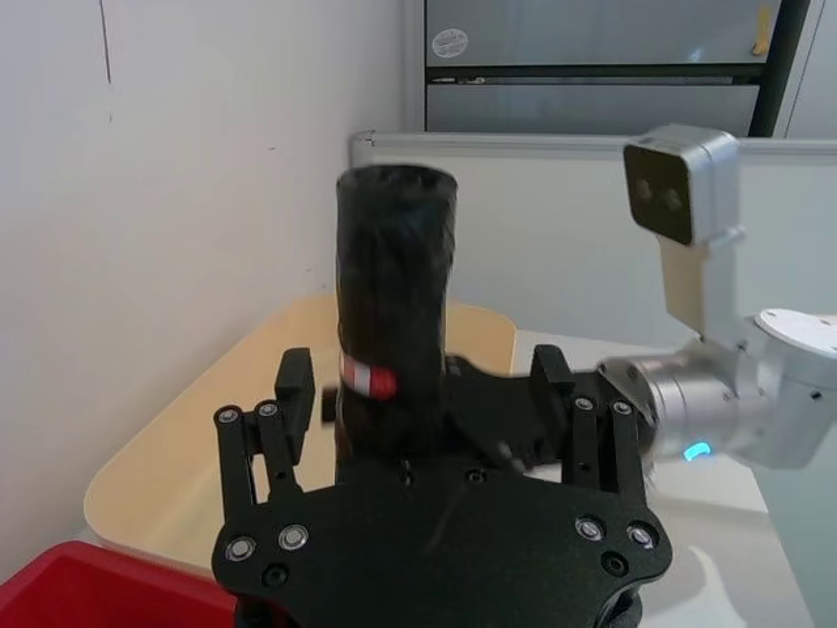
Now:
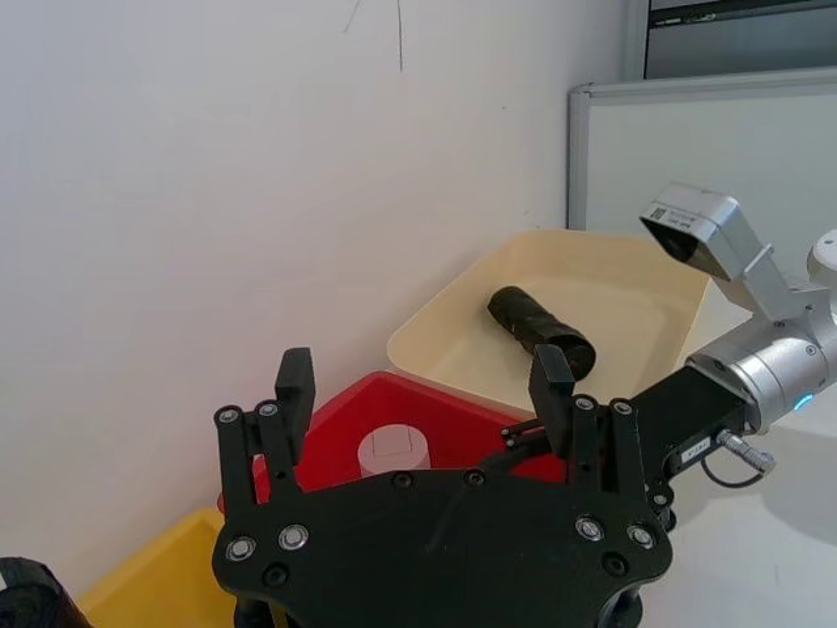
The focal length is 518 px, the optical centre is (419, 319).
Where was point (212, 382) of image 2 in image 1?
out of view
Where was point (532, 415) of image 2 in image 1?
hidden
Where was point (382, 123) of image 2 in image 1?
[76, 152]
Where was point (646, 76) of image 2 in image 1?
[427, 130]
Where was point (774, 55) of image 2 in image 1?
[538, 123]
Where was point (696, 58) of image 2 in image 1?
[472, 118]
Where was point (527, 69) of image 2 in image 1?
[299, 108]
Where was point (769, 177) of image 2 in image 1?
[549, 236]
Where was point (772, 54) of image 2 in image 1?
[535, 121]
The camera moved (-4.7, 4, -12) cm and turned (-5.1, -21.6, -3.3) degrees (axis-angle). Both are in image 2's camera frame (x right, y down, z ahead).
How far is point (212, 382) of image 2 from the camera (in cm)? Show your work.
In image 1: out of view, so can't triangulate
Depth: about 42.3 cm
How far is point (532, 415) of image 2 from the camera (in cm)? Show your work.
In image 1: hidden, so can't triangulate
Depth: about 37.0 cm
